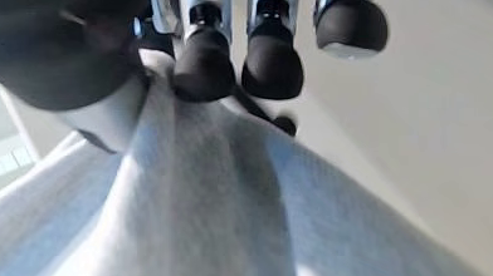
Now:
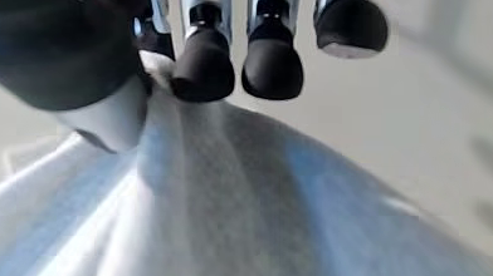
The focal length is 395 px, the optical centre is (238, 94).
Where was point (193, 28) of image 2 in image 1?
on the gripper
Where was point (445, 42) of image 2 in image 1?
out of view
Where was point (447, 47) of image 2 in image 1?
out of view
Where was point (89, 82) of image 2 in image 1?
on the gripper
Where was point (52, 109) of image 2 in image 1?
on the gripper
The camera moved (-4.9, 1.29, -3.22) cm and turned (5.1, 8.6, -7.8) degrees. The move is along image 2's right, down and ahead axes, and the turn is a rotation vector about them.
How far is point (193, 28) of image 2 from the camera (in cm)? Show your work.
Same point in image 1: it moves with the camera, so can't triangulate
Depth ≈ 13.8 cm
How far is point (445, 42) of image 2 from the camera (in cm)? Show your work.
Same point in image 1: out of view, so can't triangulate
Depth ≈ 41.6 cm
